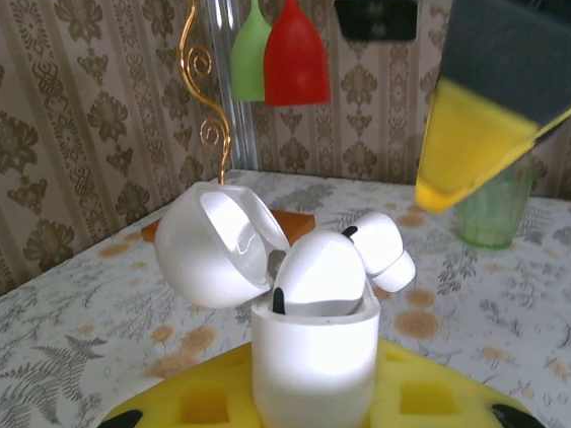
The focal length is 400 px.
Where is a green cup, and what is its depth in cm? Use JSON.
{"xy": [493, 213], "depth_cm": 44.6}
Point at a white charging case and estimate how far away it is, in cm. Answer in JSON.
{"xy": [314, 355], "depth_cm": 5.6}
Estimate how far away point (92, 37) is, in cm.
53.4
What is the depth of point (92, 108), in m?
0.547
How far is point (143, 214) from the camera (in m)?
0.650
